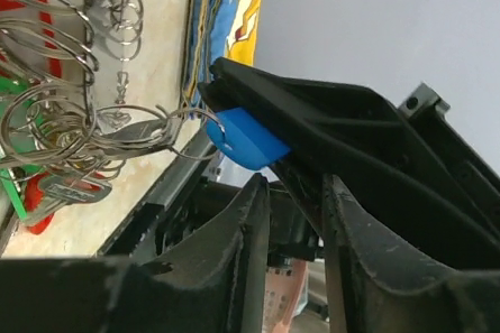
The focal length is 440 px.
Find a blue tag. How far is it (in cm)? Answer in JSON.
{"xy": [246, 141], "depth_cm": 14.7}
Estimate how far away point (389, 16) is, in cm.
69.8
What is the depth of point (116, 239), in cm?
35.2
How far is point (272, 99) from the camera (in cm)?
14.9
